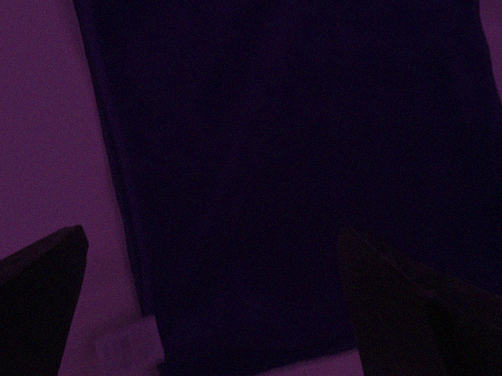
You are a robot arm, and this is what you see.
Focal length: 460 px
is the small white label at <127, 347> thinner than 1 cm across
nope
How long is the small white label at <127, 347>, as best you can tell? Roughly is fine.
I'd put the small white label at <127, 347> at 4 cm.
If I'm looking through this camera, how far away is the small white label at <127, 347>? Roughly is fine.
The small white label at <127, 347> sits about 26 cm away.
